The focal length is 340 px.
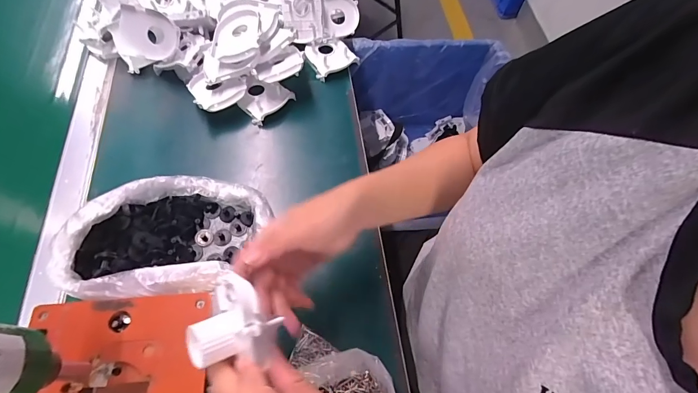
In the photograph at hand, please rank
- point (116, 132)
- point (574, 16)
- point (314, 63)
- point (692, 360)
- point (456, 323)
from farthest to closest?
point (574, 16), point (314, 63), point (116, 132), point (456, 323), point (692, 360)

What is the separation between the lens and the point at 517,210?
0.834ft

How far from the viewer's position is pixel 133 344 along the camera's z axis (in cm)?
28.9

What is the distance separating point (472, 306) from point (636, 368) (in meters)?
0.110

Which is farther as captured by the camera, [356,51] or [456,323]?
[356,51]

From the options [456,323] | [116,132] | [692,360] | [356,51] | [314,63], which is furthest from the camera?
[356,51]

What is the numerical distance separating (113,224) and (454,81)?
80.3 cm

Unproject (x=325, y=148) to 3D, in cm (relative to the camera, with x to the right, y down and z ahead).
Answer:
(-3.3, -6.6, 47.7)

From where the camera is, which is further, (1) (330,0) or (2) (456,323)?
(1) (330,0)

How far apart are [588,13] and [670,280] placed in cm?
146.4

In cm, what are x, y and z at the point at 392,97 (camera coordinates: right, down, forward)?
(11.6, -26.1, 91.1)

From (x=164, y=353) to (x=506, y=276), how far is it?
28.4 centimetres

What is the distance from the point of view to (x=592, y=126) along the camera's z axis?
0.719 ft

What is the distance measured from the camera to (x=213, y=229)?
409 millimetres

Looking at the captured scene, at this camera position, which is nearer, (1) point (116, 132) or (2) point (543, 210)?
(2) point (543, 210)

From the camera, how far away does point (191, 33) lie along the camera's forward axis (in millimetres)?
524

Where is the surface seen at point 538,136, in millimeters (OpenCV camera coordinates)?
(139, -44, 251)

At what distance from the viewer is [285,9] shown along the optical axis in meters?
0.517

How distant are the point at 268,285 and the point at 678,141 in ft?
0.959

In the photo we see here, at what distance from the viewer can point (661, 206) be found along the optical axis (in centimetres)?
18.7

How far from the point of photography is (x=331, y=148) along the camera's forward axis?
1.562ft

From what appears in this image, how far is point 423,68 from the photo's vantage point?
830 millimetres

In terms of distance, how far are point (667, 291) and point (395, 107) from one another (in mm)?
820
